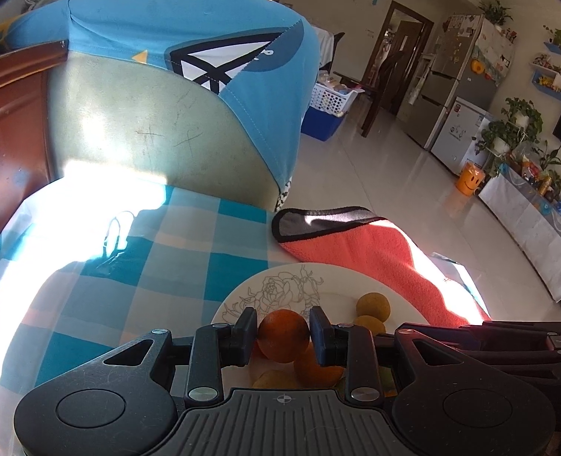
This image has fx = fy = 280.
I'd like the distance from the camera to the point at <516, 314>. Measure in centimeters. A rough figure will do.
95 cm.
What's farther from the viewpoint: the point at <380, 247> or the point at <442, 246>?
The point at <442, 246>.
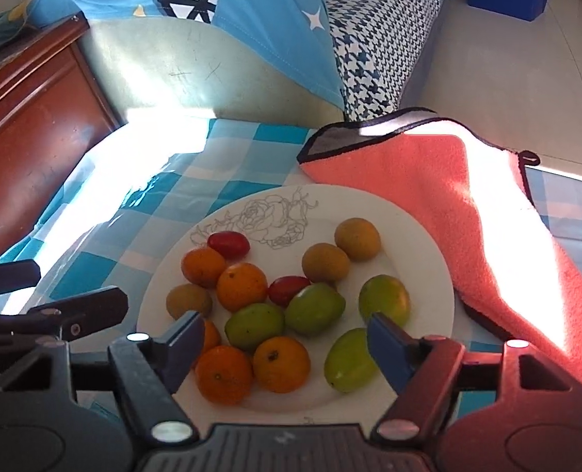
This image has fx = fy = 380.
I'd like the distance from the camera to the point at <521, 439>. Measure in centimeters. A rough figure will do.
5 cm.
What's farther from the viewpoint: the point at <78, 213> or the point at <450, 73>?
The point at <450, 73>.
